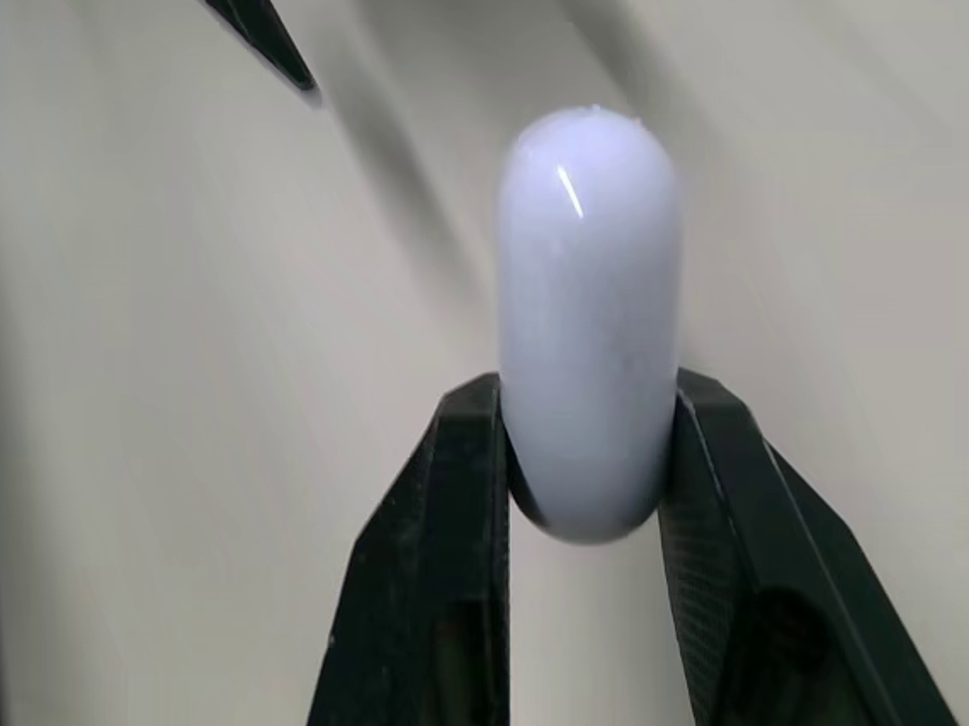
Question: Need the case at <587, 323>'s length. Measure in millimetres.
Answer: 49 mm.

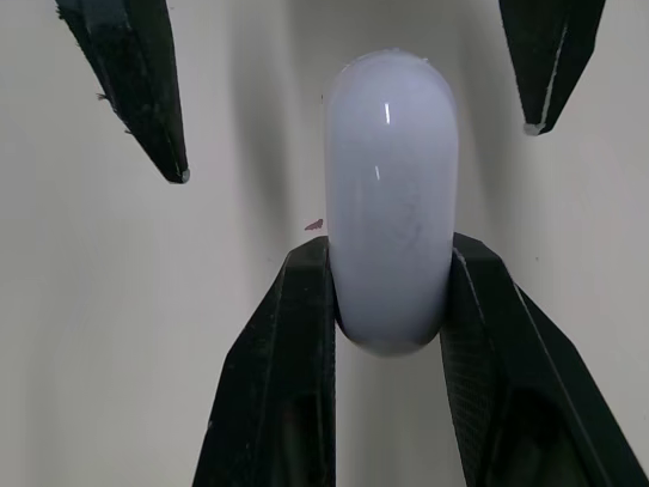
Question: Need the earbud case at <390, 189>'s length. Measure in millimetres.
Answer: 49 mm.

